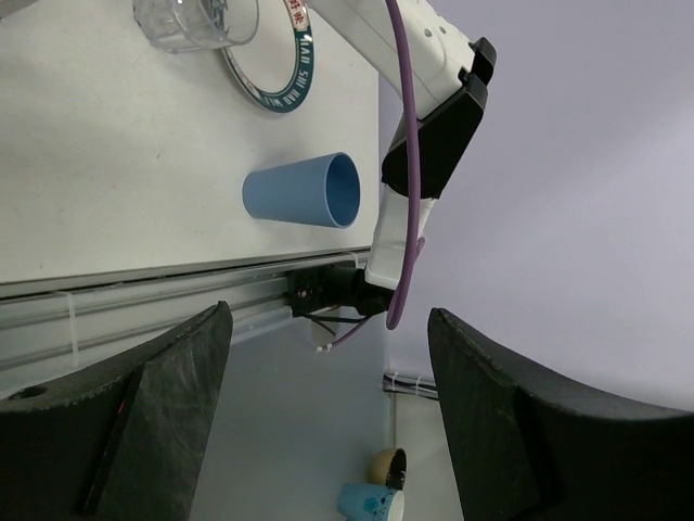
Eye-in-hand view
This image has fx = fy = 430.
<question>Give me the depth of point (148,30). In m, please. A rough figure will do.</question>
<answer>0.40 m</answer>
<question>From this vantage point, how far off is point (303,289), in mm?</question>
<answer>625 mm</answer>
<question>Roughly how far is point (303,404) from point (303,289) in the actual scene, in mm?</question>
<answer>185 mm</answer>
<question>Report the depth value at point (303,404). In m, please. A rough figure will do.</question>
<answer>0.66 m</answer>
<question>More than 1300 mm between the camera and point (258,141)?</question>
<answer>No</answer>
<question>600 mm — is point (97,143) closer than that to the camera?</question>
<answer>Yes</answer>
